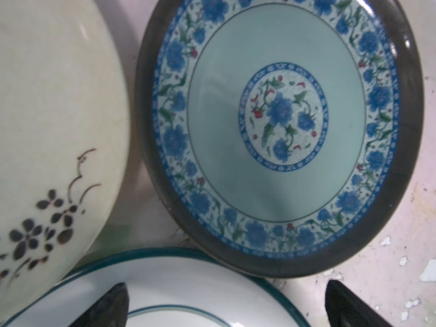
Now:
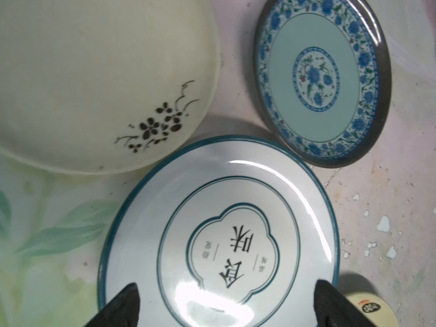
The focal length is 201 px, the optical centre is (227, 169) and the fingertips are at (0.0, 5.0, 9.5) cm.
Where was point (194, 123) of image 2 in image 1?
[94, 224]
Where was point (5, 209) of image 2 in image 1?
out of view
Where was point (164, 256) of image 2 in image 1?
out of view
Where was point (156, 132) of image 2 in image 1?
[36, 243]
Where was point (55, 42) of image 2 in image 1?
out of view
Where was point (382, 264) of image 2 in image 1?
[429, 326]
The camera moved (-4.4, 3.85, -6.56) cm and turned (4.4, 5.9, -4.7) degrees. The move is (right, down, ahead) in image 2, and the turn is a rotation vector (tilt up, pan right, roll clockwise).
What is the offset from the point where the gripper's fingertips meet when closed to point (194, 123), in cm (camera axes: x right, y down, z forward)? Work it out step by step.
Match in image 1: (94, 224)
Lens distortion: small
With the camera's turn undone = (94, 224) rotated by (-4.4, -5.9, 4.7) degrees = (53, 233)
Shift in x = 53 - 194 = -141 px
Pixels from centre = 53 - 227 = -174 px
Depth = (focal length * move right - pixels from centre * move ahead) / shift = (201 * (-4.4) - (-174) * (-6.56)) / (-141) = (-884.4 - 1141.44) / (-141) = -2025.84 / (-141) = 14.4 cm
Right of the camera ≈ -2.3 cm
Down from the camera ≈ -3.1 cm
Offset = (right, down, depth) - fingertips = (-2.3, -3.1, 14.4) - (0.0, 5.0, 9.5) = (-2.3, -8.1, 4.9) cm
Would closing now pinch that exact spot? no
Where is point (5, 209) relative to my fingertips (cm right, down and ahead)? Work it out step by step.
Match in image 1: out of view, so can't triangulate
Estimated depth ≈ 11.4 cm
Right of the camera ≈ -12.6 cm
Down from the camera ≈ 2.1 cm
Offset = (right, down, depth) - fingertips = (-12.6, 2.1, 11.4) - (0.0, 5.0, 9.5) = (-12.6, -2.9, 1.9) cm
Would closing now pinch that exact spot? no
